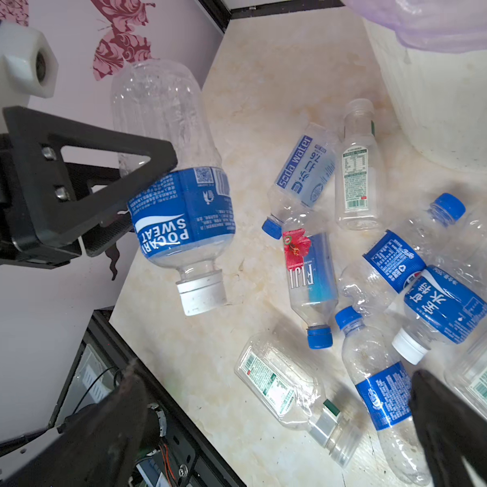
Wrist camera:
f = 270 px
Query: Ignoring the half of the frame that the blue-labelled bottle at <378, 274> is in, which half remains to look at, left or right?
1. right
2. left
Result: 2.
Query: If the picture were mirrored vertically, on which side of the white-labelled bottle at <273, 371> would the blue-labelled bottle at <378, 274> show up, left or right?
1. right
2. left
Result: 1.
